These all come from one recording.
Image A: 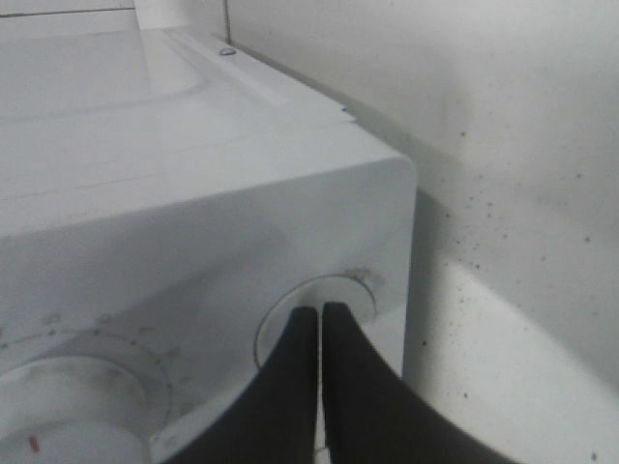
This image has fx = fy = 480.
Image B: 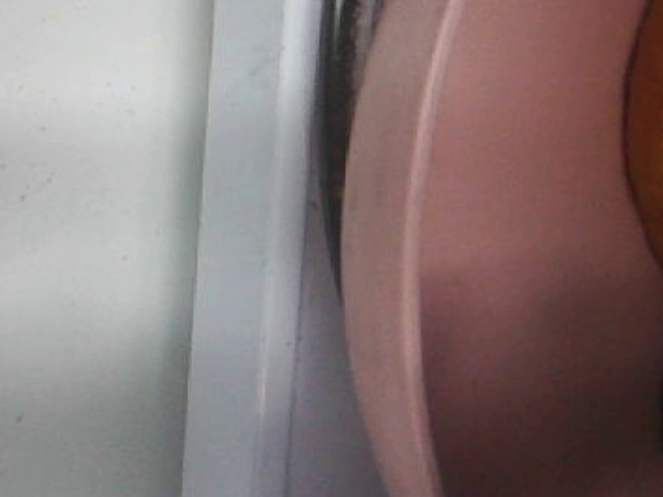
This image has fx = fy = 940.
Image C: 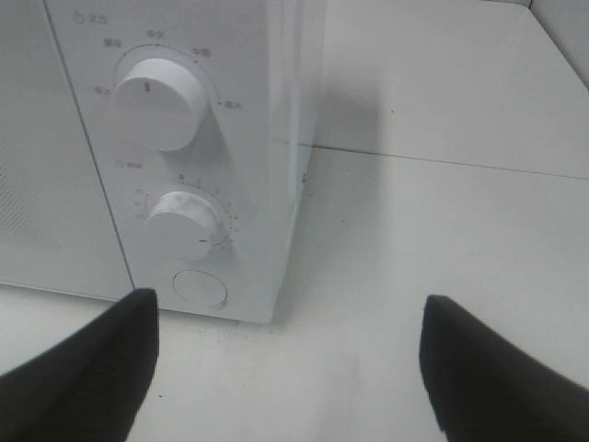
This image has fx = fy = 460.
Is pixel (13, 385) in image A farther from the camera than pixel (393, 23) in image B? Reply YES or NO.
NO.

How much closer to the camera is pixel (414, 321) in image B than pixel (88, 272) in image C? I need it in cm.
16 cm.

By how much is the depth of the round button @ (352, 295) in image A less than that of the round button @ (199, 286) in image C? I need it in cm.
16 cm.

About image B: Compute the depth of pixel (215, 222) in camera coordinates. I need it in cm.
Approx. 18 cm.

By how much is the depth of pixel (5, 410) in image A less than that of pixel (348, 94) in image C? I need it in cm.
51 cm.

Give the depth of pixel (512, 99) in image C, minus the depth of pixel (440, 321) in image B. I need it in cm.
42 cm.

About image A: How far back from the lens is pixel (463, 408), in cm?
Approx. 15 cm.

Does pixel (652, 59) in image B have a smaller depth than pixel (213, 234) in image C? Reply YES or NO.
YES.

